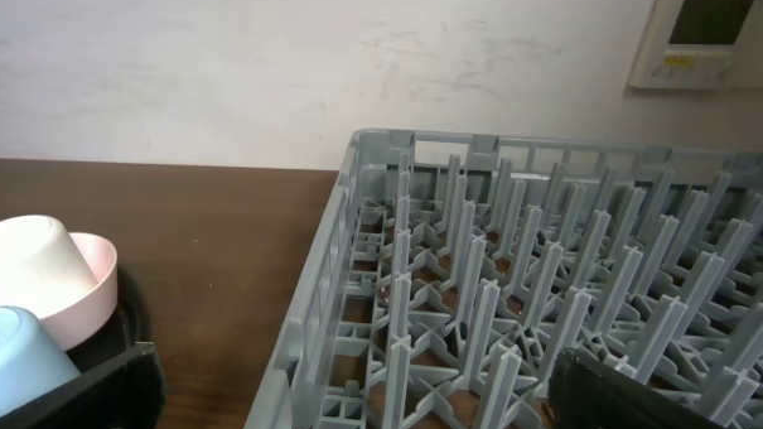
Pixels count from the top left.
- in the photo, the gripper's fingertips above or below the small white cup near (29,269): below
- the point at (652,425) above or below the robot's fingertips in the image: below
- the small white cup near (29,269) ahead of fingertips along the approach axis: 0.164 m
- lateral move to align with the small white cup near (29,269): left 0.224 m
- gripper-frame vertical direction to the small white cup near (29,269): down
